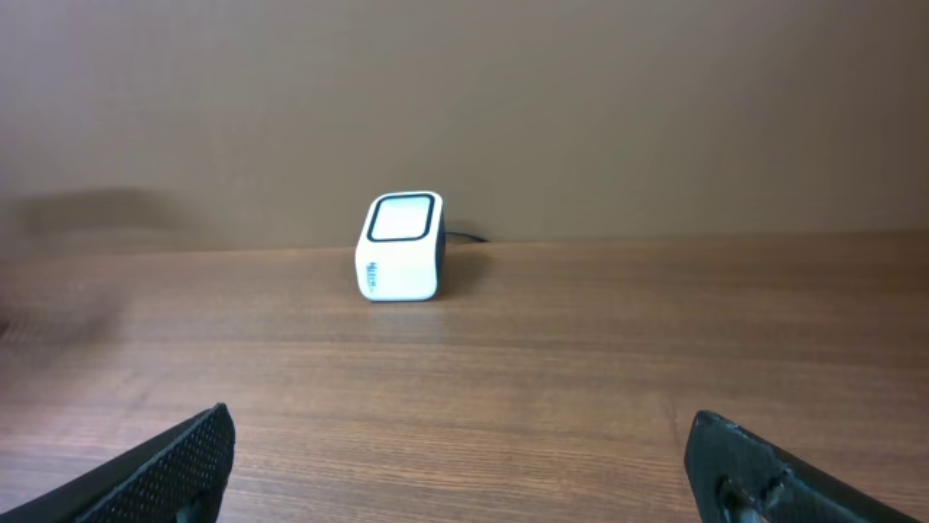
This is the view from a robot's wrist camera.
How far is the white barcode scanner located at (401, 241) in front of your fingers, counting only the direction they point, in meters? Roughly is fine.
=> To be level with the white barcode scanner located at (401, 241), the gripper must still advance 0.40 m.
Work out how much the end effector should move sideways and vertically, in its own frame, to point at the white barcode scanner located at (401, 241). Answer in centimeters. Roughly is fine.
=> The alignment correction needed for the white barcode scanner located at (401, 241) in the tool frame is 7 cm left and 12 cm down.
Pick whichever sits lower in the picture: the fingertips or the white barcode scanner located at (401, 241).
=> In the picture, the fingertips appear lower than the white barcode scanner located at (401, 241).
